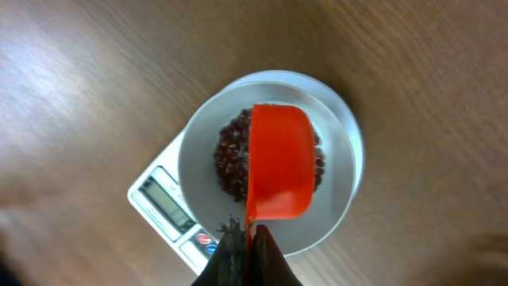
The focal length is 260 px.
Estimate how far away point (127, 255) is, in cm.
29.9
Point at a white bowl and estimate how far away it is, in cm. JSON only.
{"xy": [298, 233], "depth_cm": 18.6}
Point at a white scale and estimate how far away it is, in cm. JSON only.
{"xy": [155, 197], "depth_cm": 26.2}
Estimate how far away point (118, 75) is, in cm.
27.2
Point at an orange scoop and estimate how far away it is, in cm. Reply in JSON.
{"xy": [281, 137], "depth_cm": 11.9}
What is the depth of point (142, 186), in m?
0.263
